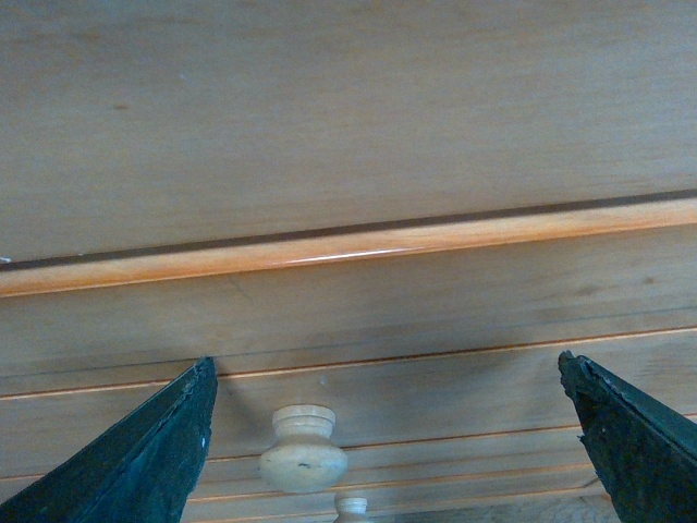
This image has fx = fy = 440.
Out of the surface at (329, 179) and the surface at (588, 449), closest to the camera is the surface at (329, 179).
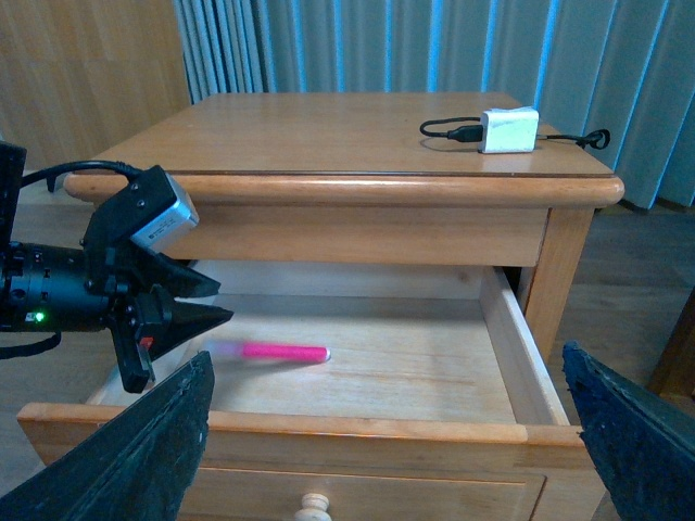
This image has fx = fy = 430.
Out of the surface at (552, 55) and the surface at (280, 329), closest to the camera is the surface at (280, 329).
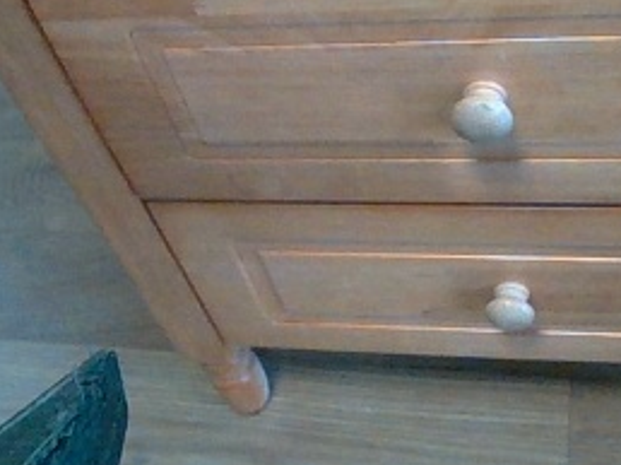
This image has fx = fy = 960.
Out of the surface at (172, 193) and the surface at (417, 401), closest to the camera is the surface at (172, 193).
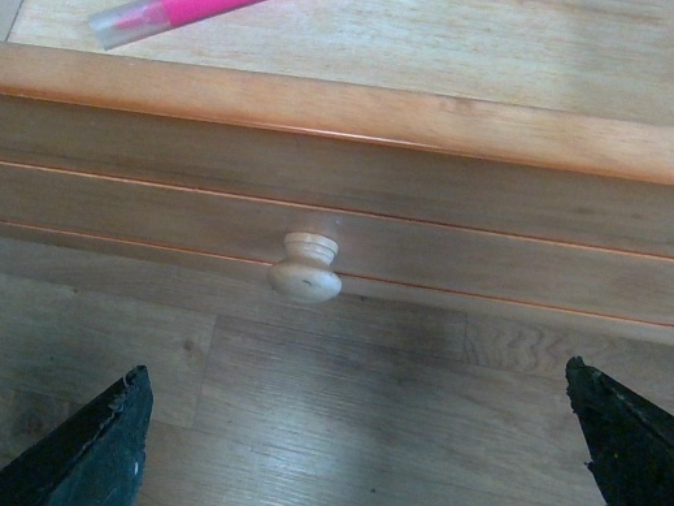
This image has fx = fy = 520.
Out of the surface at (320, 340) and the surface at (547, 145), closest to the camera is the surface at (547, 145).
